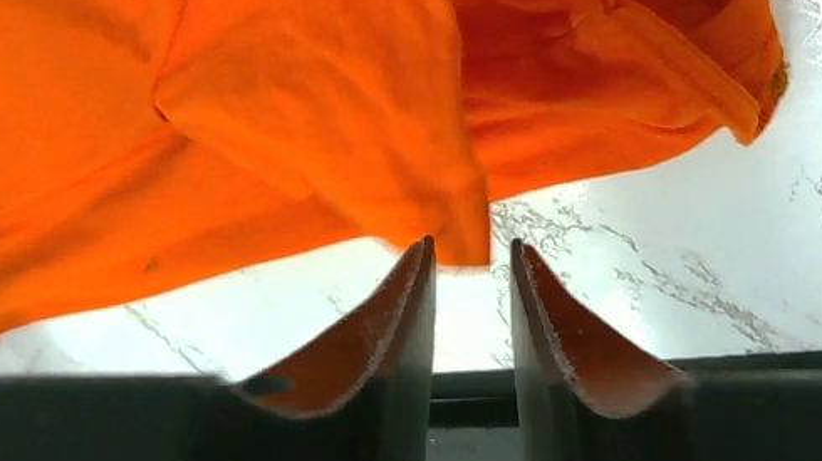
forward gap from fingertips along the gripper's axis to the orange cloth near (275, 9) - 0.111 metres.
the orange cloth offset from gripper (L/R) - 0.069 metres to the left.
